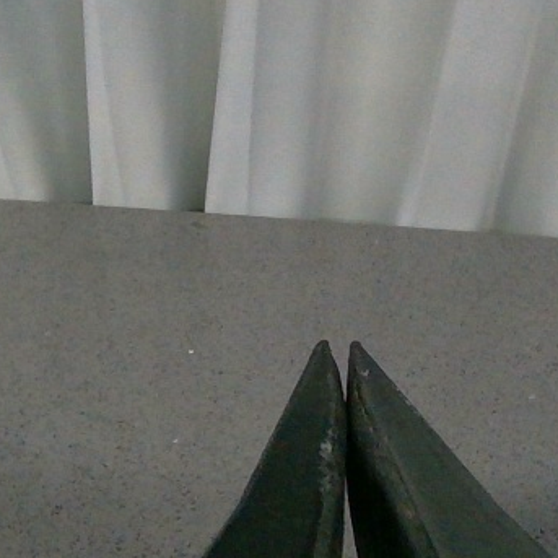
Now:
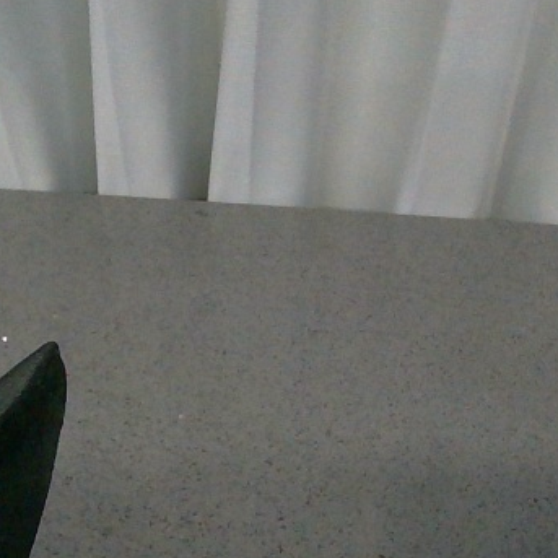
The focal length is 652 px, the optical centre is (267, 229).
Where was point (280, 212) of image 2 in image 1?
[278, 223]
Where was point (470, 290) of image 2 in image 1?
[473, 306]
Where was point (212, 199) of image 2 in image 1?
[209, 210]
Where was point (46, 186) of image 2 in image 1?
[40, 195]
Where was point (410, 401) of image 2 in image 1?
hidden
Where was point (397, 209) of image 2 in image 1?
[398, 221]
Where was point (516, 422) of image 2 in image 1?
[521, 447]
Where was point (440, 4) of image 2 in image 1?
[443, 13]
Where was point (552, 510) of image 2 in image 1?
out of view
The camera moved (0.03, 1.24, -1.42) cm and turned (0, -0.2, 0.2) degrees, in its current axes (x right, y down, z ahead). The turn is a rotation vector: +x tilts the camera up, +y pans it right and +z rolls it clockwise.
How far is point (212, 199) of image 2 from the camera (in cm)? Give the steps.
Same point in image 1: (209, 210)
Lens distortion: small
Without the rotation = (209, 210) rotated by (0, 0.2, -0.2) degrees = (211, 210)
Disparity in y = 210 - 199 = 11 px
Pixels from centre = 210 - 229 = -19 px
Depth = (focal length * move down - pixels from centre * move ahead) / disparity = (652 * 1.24 - (-19) * (-1.42)) / 11 = (808.48 - 26.98) / 11 = 781.5 / 11 = 71.0 cm
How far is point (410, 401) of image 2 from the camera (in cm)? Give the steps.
Same point in image 1: hidden, so can't triangulate
Estimated depth ≈ 46.8 cm
